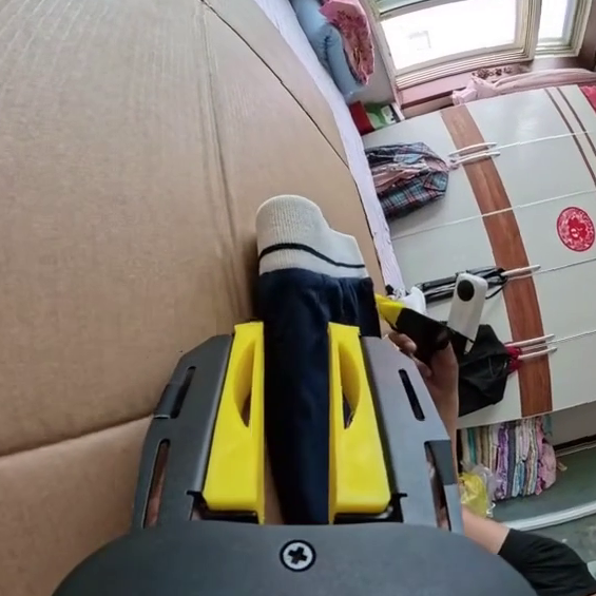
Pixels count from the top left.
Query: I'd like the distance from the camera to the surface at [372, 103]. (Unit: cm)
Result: 317.4
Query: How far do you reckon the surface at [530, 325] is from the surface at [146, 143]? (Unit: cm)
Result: 325.8
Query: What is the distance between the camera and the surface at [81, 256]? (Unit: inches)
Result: 6.0
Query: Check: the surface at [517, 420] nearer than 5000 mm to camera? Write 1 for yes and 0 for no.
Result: 1
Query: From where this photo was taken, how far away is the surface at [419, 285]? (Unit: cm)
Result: 286.8
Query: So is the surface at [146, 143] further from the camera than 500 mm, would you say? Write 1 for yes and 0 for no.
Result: 0
